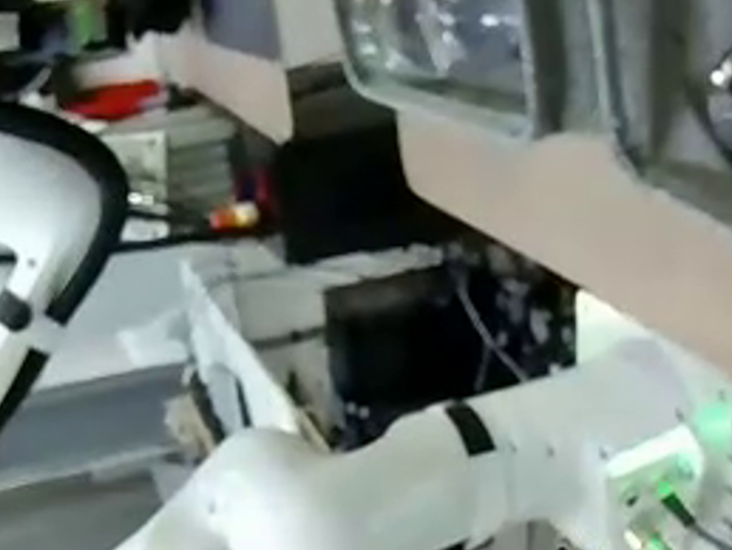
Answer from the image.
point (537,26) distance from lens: 56 centimeters
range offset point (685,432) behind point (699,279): 25 centimeters
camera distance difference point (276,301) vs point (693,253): 259 centimeters
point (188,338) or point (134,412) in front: Point (188,338)
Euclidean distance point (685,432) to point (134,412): 477 centimeters
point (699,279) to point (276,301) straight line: 263 centimeters
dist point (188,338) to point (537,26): 249 centimeters
